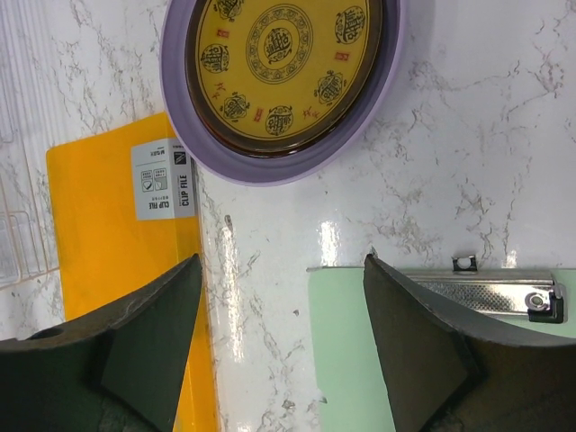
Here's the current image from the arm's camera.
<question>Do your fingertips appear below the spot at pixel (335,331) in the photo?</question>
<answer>No.</answer>
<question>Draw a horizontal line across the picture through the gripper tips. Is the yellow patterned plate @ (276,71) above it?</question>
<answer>Yes.</answer>
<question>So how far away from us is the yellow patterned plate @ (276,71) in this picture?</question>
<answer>The range from the camera to the yellow patterned plate is 25.4 cm.</answer>
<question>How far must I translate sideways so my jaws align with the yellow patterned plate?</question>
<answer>The lateral offset of the yellow patterned plate from the gripper fingertips is 0.4 cm left.</answer>
